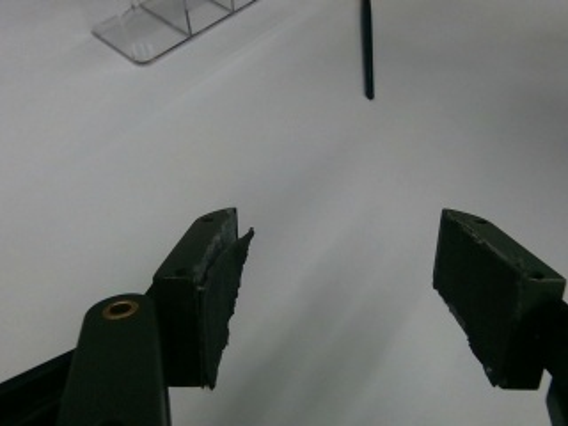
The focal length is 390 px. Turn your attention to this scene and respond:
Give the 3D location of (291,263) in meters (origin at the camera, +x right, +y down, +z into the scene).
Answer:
(0.004, 0.025, 0.190)

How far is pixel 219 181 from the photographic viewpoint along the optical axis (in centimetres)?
21.5

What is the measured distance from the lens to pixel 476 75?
0.870 ft

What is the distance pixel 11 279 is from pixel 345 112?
0.20 metres

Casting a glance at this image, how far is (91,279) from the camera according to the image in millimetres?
184

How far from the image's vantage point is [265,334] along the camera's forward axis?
17.3 cm

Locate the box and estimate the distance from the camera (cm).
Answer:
(162, 25), 27.3 cm

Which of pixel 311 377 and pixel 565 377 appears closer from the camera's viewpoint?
pixel 565 377

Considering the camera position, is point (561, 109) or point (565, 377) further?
point (561, 109)

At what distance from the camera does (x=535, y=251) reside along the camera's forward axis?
0.641 feet

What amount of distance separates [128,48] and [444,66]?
0.22 meters

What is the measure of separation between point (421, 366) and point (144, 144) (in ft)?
0.61

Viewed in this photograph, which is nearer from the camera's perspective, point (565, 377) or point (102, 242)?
point (565, 377)

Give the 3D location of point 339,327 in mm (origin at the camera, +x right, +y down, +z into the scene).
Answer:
(26, 52, 174)

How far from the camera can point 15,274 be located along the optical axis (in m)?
0.18

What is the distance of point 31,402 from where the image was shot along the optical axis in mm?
63

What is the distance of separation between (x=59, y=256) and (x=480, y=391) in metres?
0.20

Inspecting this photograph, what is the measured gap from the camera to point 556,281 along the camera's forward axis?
0.214 ft
